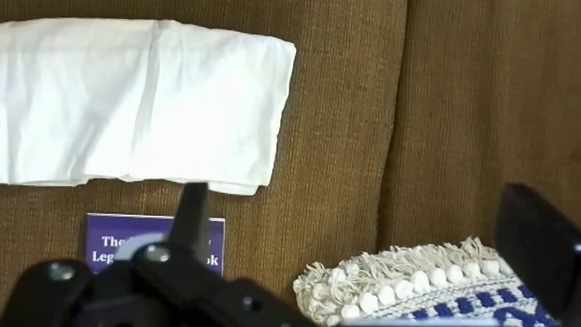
[request] the depth at the spot at pixel (142, 210)? Measure in centimeters. Reply in plain English.
[reply] 59.9 centimeters, roughly.
[request] For this image, determine the depth of the spot at pixel (524, 134). Measure in centimeters. Reply in plain English.
[reply] Roughly 65.8 centimeters from the viewpoint.
[request] Please tell me the depth of the spot at pixel (419, 304) as seen from the camera. Measure in centimeters. Reply in plain English.
[reply] Roughly 54.9 centimeters.
[request] Let me know whether the spot at pixel (561, 50) is farther from the camera than 30 centimeters.
[reply] Yes
